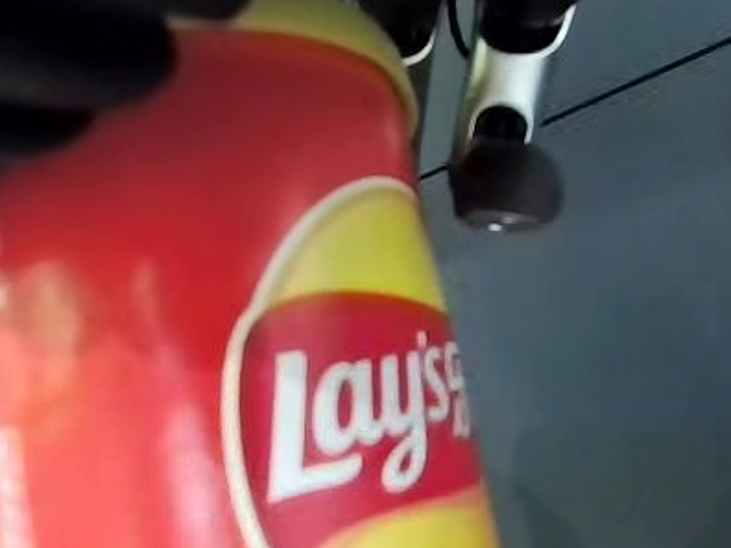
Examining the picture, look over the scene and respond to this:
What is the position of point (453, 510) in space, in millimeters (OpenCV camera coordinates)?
(10, 27, 67)

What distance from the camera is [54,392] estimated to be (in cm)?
5.8

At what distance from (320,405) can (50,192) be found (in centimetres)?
3.6

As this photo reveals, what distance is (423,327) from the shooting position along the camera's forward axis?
0.231 feet

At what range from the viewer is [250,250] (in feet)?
0.20

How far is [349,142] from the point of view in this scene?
0.225 ft

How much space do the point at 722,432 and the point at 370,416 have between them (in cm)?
28.8

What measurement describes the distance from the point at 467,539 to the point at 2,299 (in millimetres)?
58

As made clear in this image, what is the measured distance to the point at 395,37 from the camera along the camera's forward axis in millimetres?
110

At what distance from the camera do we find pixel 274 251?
6.2 cm

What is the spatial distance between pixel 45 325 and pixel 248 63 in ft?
0.12

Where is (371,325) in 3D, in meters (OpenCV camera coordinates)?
(0.001, 0.006, 0.065)

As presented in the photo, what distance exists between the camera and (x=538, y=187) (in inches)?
4.64

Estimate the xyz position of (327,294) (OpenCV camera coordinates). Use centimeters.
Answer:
(-0.4, 0.2, 6.3)

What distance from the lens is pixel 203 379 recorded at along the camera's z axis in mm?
58

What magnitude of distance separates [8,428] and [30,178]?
0.03 metres

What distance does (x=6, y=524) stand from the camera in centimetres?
5.8
